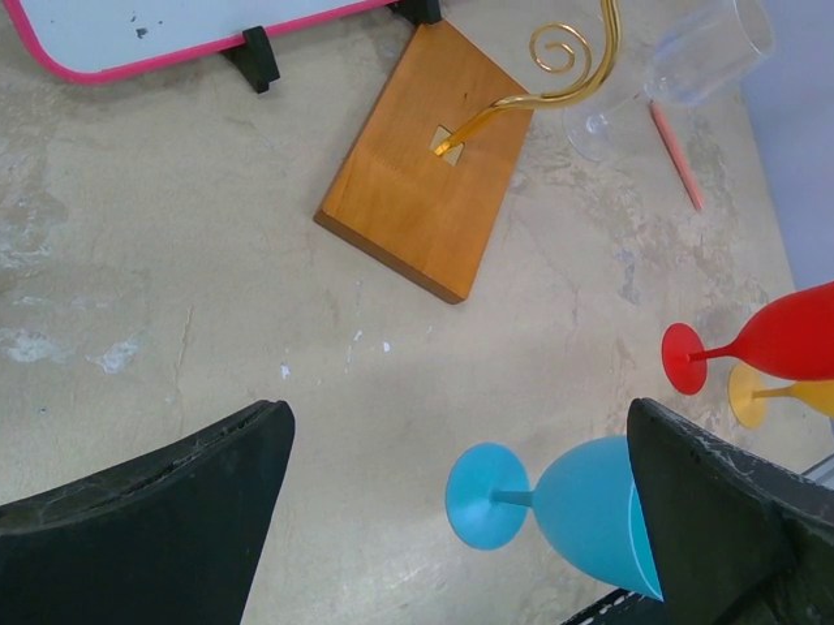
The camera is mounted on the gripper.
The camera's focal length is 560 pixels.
Fingertips to the whiteboard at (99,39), what's the distance? Report lengths in inches. Digits only. 11.4
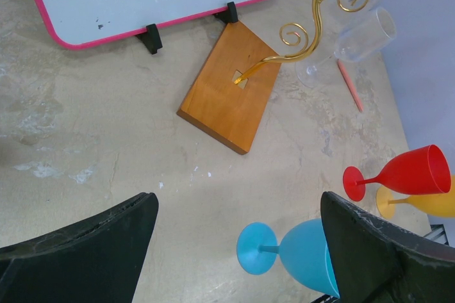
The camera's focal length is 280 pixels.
Fingertips to the whiteboard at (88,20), what's the distance? Report lengths in inches. Digits only. 11.5
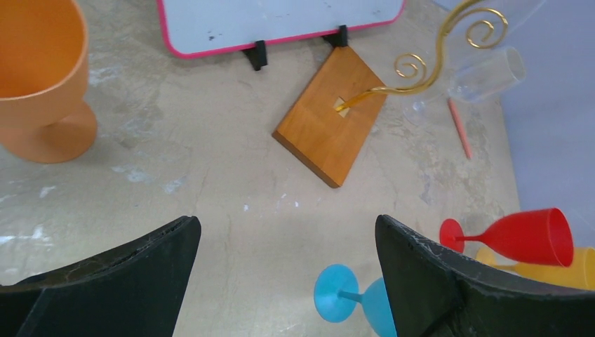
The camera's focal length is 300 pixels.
Fingertips to the whiteboard at (207,27), what's the distance? Report lengths in inches. Digits only. 11.0
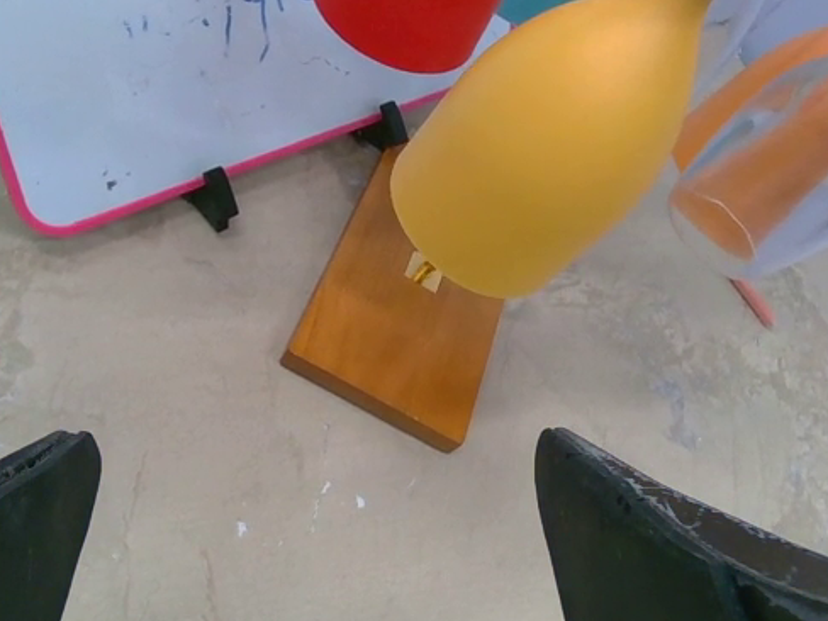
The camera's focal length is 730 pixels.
Fingertips to the whiteboard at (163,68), what's the distance? Report lengths in inches. Digits only. 12.5
